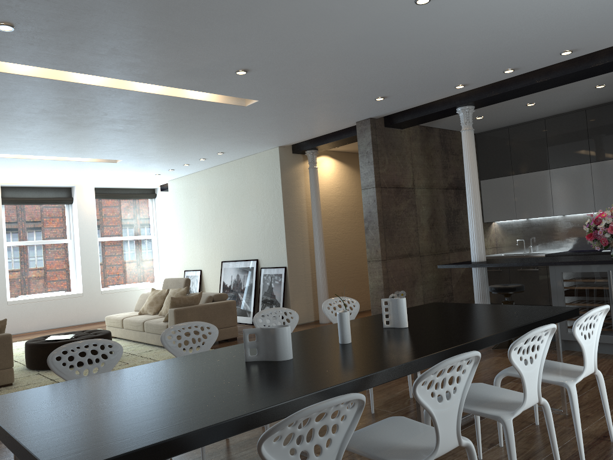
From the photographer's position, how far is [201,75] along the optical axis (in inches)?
199

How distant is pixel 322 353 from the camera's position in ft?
9.09

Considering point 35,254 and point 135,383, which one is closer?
point 135,383

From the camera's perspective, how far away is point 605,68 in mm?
5514

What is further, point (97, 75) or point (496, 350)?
point (496, 350)

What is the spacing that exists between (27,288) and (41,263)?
1.91 feet

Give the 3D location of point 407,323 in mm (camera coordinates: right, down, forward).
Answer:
(639, 593, 3362)

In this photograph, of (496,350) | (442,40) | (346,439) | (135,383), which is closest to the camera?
(346,439)

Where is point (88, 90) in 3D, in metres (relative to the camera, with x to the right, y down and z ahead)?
(-2.15, -1.38, 5.24)

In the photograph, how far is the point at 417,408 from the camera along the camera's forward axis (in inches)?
104

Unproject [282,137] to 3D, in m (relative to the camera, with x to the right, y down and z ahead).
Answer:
(-0.37, -1.42, 8.17)

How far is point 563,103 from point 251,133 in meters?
4.41

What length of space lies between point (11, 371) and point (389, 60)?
519cm

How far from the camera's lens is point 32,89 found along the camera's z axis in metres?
5.09

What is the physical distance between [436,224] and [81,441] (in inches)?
278

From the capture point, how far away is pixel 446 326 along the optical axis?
130 inches

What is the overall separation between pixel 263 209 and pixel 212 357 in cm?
646

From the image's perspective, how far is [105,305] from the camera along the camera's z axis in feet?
38.5

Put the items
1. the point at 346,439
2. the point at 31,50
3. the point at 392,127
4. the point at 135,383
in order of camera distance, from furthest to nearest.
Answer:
the point at 392,127 → the point at 31,50 → the point at 135,383 → the point at 346,439

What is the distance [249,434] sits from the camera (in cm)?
375

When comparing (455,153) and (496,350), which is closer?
(496,350)

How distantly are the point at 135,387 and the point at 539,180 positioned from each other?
7.54 m

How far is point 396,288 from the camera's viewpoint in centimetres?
742
